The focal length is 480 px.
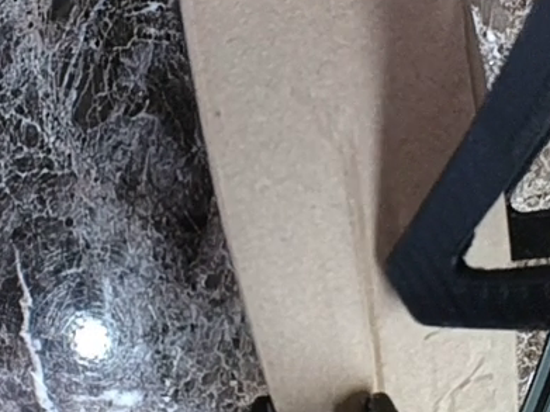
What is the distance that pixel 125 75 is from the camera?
159mm

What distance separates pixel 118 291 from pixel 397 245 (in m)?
0.118

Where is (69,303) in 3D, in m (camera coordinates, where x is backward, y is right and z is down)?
(-0.167, -0.076, 0.037)

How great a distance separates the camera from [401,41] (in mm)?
84

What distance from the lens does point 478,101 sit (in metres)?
0.091

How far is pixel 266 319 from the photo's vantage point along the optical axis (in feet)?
0.278

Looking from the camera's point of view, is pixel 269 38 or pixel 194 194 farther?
pixel 194 194

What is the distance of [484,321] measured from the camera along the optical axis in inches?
3.01

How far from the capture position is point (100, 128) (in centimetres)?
16.0

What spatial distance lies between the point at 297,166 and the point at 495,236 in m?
0.049

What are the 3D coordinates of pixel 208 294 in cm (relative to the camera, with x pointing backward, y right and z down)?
(-17.6, -2.5, 3.3)

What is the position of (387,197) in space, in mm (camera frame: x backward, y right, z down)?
(-88, 21, -1)

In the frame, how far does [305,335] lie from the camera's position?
87mm

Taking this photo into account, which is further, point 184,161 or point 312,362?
point 184,161

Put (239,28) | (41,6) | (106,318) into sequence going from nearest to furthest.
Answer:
(239,28) < (41,6) < (106,318)

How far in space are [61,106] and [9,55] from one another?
0.028 m

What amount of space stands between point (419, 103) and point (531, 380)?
0.199 meters

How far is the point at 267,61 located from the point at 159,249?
108 mm

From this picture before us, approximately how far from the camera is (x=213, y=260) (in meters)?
0.175

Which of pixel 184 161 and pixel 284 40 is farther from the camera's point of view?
pixel 184 161

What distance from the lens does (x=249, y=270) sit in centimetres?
8.3

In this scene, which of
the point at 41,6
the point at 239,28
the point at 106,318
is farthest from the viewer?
the point at 106,318
